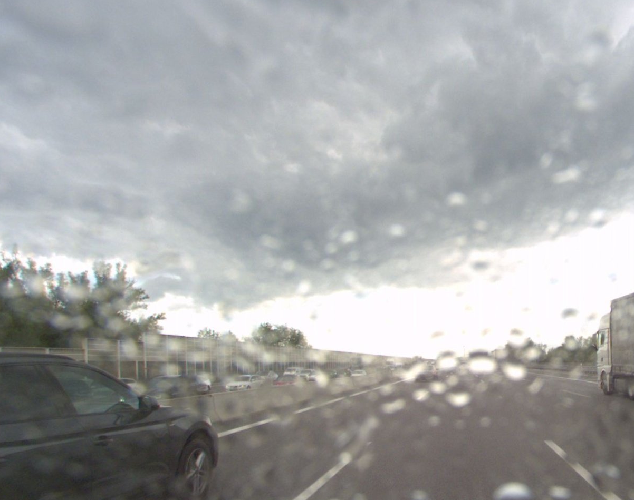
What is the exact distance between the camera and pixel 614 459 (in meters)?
6.62

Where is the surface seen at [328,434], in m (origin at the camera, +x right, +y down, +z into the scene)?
(0.20, 4.01, 11.25)

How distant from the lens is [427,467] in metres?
6.98

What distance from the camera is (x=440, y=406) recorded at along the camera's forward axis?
17.2m

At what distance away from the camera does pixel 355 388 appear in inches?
1244

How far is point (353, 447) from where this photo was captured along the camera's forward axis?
9.33m

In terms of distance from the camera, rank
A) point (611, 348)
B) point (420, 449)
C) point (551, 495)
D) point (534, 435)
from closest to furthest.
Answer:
1. point (551, 495)
2. point (420, 449)
3. point (534, 435)
4. point (611, 348)

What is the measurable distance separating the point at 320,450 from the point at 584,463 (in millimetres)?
4727

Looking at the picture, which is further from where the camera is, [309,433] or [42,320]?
[42,320]

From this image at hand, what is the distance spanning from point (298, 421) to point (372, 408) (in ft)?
13.4

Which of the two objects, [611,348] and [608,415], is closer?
[608,415]

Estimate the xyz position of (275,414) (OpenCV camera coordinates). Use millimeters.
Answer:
(-1375, 5255, 16930)

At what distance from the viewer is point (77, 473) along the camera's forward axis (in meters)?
4.44

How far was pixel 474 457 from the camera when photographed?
7.53m

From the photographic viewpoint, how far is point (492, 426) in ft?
36.8

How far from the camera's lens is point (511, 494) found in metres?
5.16

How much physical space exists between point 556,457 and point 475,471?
1620mm

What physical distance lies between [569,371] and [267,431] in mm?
61710

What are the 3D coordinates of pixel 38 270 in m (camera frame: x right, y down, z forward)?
(-38.00, 3.92, 86.59)

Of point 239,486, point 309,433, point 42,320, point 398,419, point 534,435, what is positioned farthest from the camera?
point 42,320

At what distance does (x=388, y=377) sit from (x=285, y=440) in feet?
127

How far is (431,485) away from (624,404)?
42.8 ft
